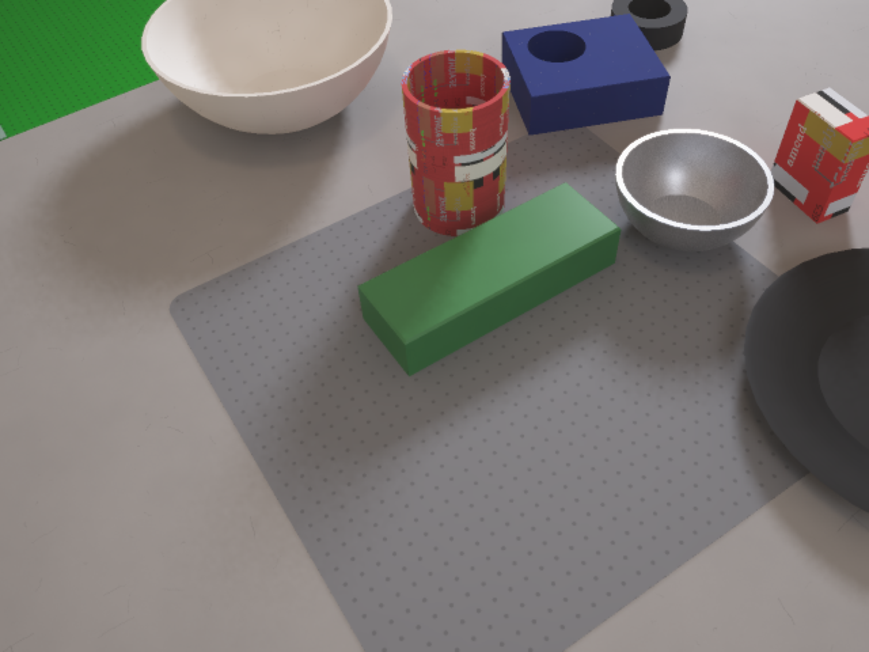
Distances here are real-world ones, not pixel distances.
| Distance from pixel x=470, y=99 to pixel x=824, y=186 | 8 inches |
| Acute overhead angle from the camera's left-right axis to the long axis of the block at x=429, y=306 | 33 degrees |
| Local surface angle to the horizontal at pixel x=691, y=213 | 0 degrees |
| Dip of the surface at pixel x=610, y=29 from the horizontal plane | 0 degrees |
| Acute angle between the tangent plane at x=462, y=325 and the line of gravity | 0 degrees |
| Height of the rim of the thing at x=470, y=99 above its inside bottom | 3 inches |
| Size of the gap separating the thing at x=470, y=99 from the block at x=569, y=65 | 2 inches |
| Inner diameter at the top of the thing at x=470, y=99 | 2 inches |
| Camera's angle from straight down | 39 degrees |
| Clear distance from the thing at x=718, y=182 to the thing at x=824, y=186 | 1 inch |
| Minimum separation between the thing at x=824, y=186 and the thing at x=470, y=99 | 7 inches |
